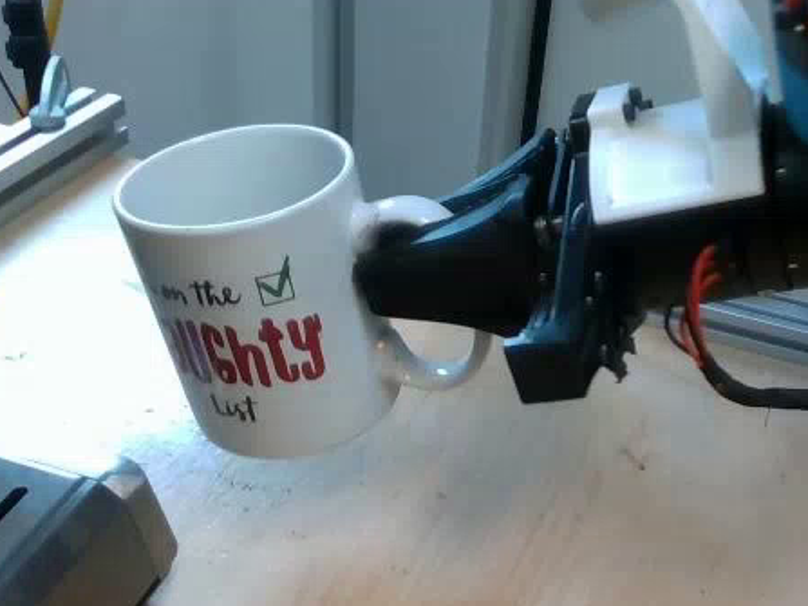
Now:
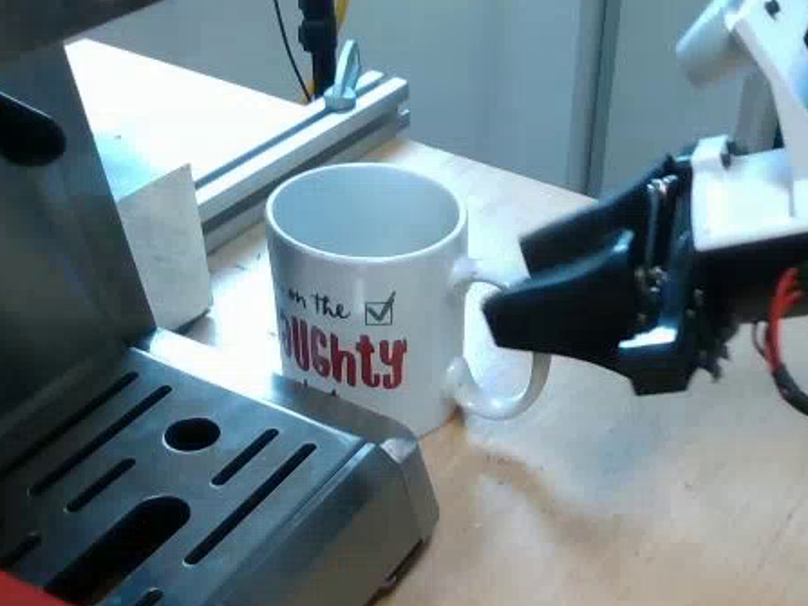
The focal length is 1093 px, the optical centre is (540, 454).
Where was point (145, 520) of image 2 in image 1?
out of view
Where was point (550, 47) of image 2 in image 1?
[286, 59]
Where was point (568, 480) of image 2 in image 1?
[318, 499]
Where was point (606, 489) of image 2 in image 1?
[358, 505]
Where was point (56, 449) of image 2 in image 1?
out of view
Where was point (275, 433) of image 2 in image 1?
out of view
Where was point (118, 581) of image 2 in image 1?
out of view
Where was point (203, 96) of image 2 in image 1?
out of view
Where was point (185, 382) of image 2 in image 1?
out of view
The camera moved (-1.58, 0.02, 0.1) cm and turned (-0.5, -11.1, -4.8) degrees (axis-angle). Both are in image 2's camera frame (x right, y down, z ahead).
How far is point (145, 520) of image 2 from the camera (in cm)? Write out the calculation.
In image 1: out of view, so can't triangulate
Depth by eye ≈ 35.8 cm
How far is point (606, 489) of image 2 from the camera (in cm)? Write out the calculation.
In image 1: (358, 505)
Lens distortion: small
Corrected for the turn = (358, 505) rotated by (0.5, 11.1, 4.8) degrees = (568, 488)
Disparity in x = 568 - 606 = -38 px
Pixels from centre = 568 - 540 = 28 px
Depth = (focal length × move right - pixels from centre × move ahead) / disparity = (1093 × (-1.58) - 28 × 0.1) / (-38) = (-1726.94 - 2.8) / (-38) = -1729.74 / (-38) = 45.5 cm
